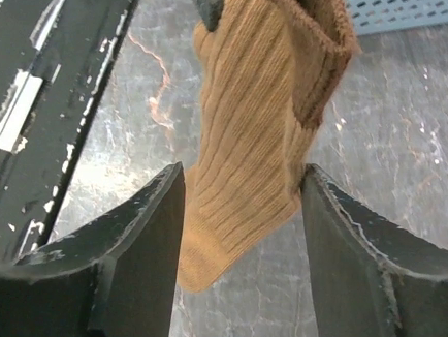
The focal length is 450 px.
<question>Along the tool's pointing axis, how far past the tip is the brown sock at x=276, y=53, in inches?</question>
<answer>0.7 inches.</answer>
<question>Relative to my fingertips, how far to the side is the brown sock at x=276, y=53, in inches?</question>
<answer>Right by 0.4 inches.</answer>
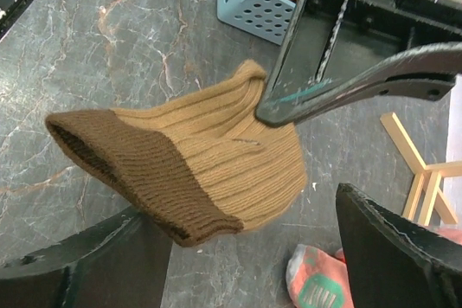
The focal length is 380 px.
<question>Along the tool's pointing axis, how far past the tip is the pink sock at x=317, y=277, in inches?</question>
<answer>2.3 inches.</answer>
<question>Relative to my fingertips, how far to the side is the pink sock at x=317, y=277, in inches?</question>
<answer>Right by 2.3 inches.</answer>
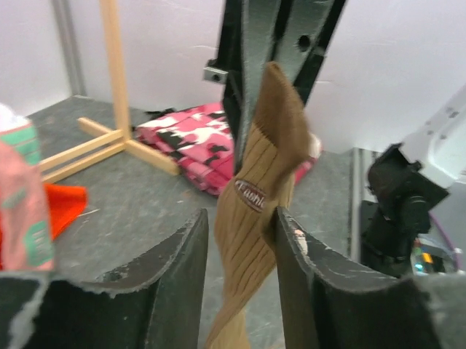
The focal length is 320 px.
<question>Along the tool's pointing axis, how far past the tip is the brown sock, in inches?</question>
<answer>0.7 inches.</answer>
<question>Relative to my fingertips, how far to the side is the brown sock, in inches?</question>
<answer>Right by 0.4 inches.</answer>
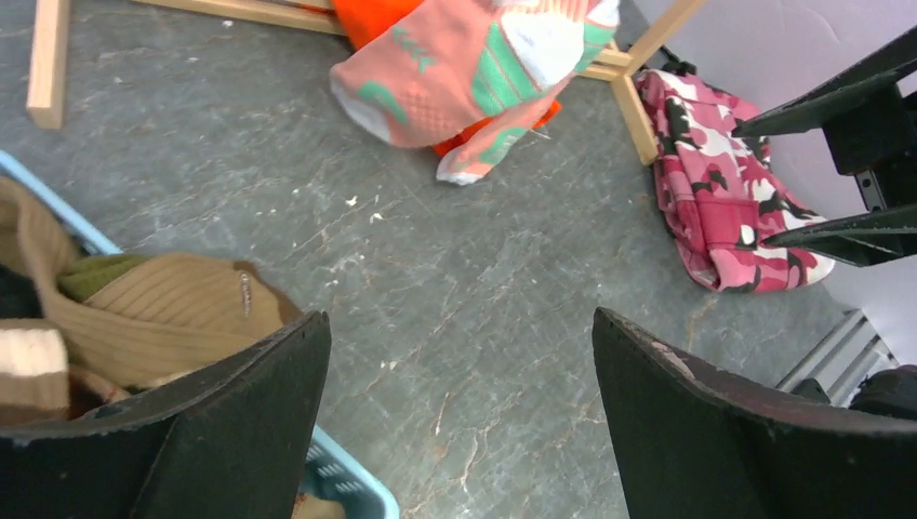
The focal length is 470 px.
<question>Along the tool's pointing axis, how far past the tip is the pink sock at x=473, y=56, in inches?</question>
<answer>9.1 inches.</answer>
<question>Relative to my fingertips, how far to the side is the pink sock at x=473, y=56, in inches?</question>
<answer>Right by 0.3 inches.</answer>
